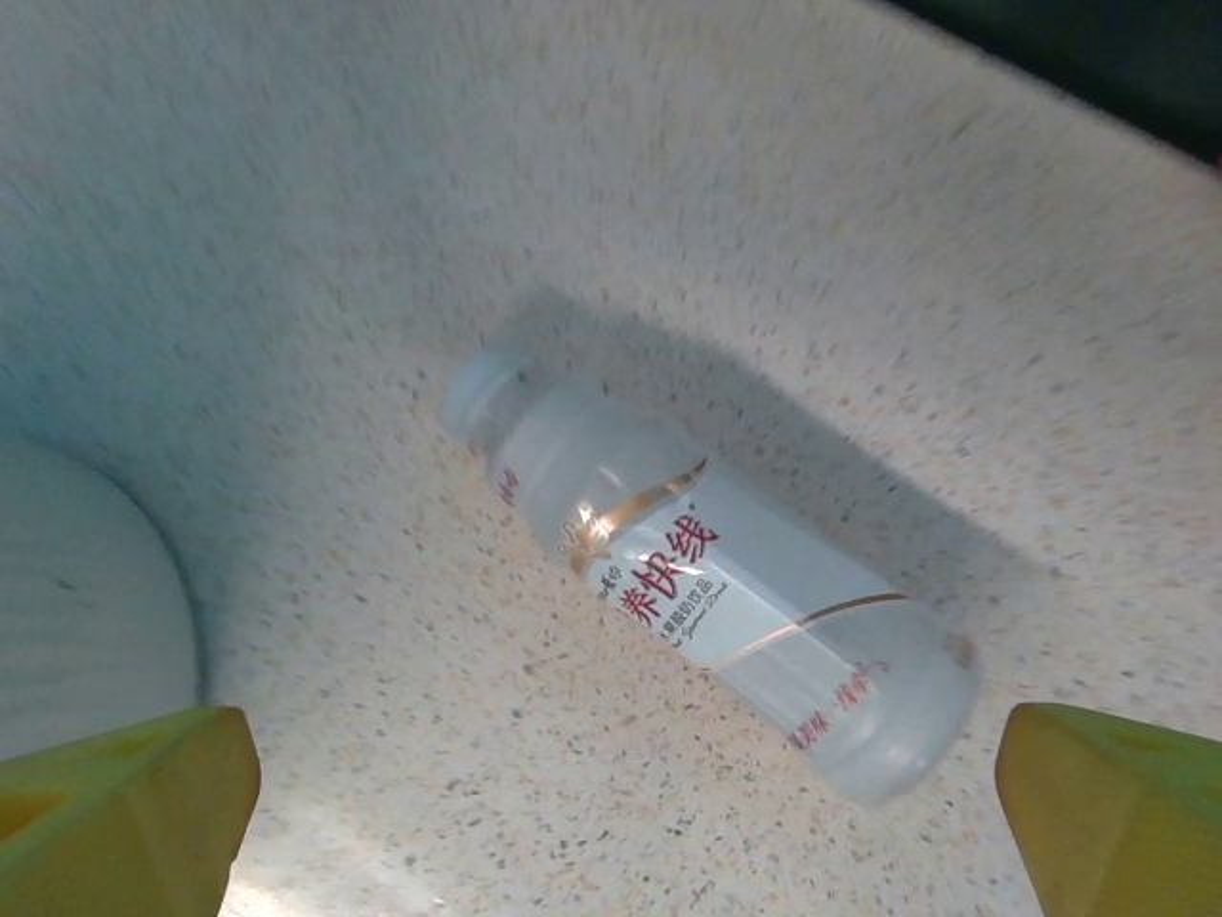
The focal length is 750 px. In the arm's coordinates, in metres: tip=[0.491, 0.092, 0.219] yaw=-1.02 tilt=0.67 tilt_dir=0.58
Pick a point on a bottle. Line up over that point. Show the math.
Bottle: pixel (854, 669)
Going straight down, the gripper lands at: (637, 665)
Offset right in the image ≈ 0.064 m
Offset up in the image ≈ 0.002 m
Image right, in the arm's axes = (cos(yaw), sin(yaw)) = (cos(-1.02), sin(-1.02)) = (0.523, -0.852)
Image up, in the arm's axes = (-sin(yaw), cos(yaw)) = (0.852, 0.523)
Move = offset right × image right + offset up × image up = 0.064 × (0.523, -0.852) + 0.002 × (0.852, 0.523) = (0.035, -0.053) m
New position = tip + move = (0.491, 0.092) + (0.035, -0.053) = (0.526, 0.039) m
Distance to move = √(0.035² + (-0.053)²) = 0.064 m
Lined up already (within 0.02 m)? 0.064 ≥ 0.02, so no
